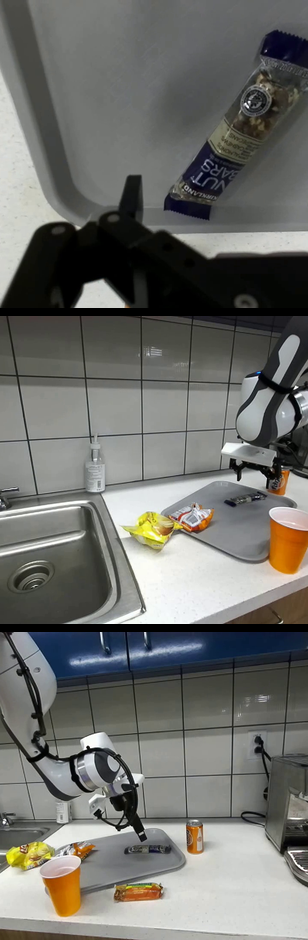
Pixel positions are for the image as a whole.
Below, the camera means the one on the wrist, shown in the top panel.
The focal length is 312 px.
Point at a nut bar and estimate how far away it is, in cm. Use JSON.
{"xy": [245, 128], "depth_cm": 21.0}
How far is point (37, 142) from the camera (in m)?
0.217
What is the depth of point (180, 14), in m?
0.181
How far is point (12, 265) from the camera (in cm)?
34.2
